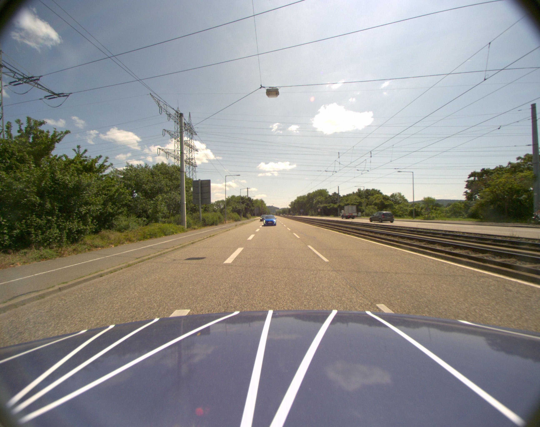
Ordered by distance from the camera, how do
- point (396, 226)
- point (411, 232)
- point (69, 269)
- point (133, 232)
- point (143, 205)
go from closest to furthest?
point (69, 269)
point (133, 232)
point (411, 232)
point (396, 226)
point (143, 205)

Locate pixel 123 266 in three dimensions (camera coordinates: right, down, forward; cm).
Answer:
(-492, 171, 632)

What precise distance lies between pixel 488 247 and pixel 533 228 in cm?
1483

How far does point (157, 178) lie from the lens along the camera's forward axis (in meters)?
26.5

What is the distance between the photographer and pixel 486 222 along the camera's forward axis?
20.9 metres

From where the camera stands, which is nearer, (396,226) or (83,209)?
(83,209)

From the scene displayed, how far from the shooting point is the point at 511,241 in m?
8.94

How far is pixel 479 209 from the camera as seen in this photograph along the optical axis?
2243cm

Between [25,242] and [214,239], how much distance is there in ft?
28.5

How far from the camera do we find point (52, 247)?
709 cm

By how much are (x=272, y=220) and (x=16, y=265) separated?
21.1 meters

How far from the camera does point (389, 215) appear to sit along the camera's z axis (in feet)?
81.1

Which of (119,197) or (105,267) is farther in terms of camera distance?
(119,197)

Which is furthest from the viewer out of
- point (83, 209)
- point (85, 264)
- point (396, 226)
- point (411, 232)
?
point (396, 226)

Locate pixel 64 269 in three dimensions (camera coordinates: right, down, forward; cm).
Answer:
(-656, 170, 602)

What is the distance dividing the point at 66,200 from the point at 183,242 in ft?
18.2

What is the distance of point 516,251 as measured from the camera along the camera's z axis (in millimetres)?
7040

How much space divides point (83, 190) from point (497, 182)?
34.0 m

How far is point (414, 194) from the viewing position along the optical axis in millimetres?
33371

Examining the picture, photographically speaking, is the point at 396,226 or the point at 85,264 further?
the point at 396,226

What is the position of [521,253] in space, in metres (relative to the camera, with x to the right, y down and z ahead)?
(8.39, 1.27, 6.34)

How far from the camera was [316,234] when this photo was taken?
46.1 ft

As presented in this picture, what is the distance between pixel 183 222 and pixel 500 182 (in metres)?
32.9
